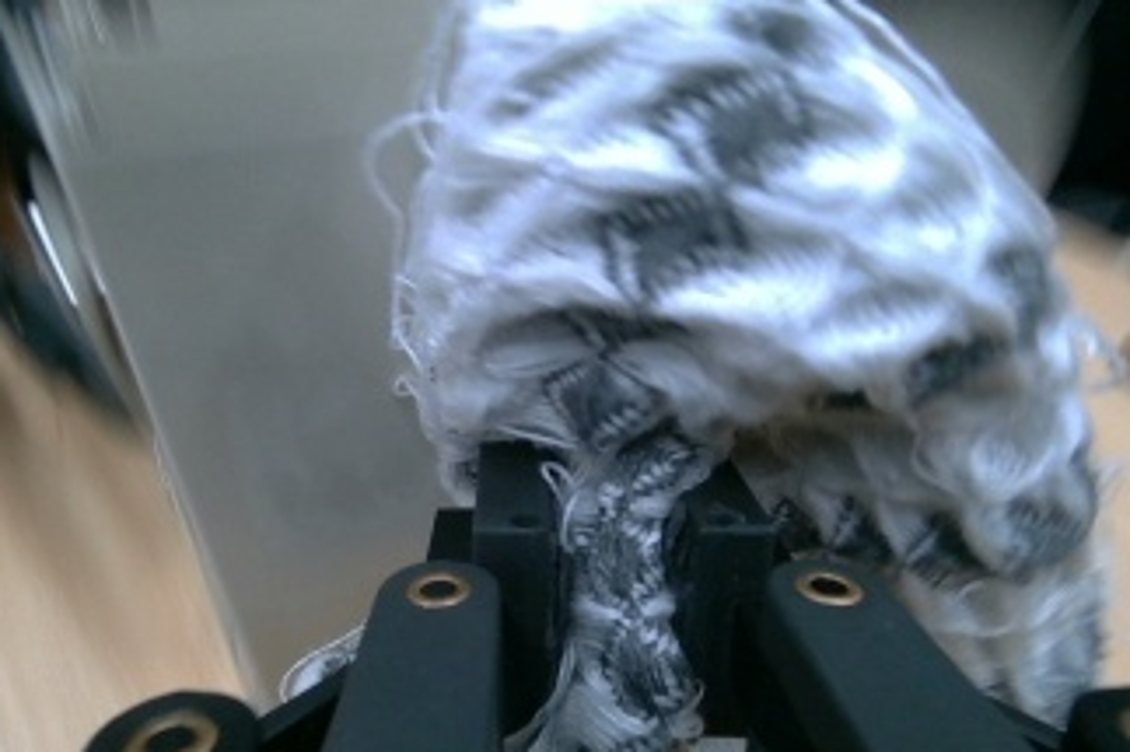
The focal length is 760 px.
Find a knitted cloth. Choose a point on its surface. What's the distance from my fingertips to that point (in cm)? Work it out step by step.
Where the fingertips would meet: at (587, 456), depth ≈ 11.2 cm
Knitted cloth: at (725, 267), depth ≈ 7.6 cm
Forward = object depth - fingertip depth = 7.6 - 11.2 = -3.6 cm
Right of the fingertips ≈ 1.1 cm
Down from the fingertips ≈ -2.1 cm
Distance = √(forward² + right² + down²) = √((-3.6)² + 1.1² + (-2.1)²) = 4.3 cm
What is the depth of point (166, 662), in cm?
20.4
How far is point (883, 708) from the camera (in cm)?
5.5
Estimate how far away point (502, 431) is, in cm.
8.9
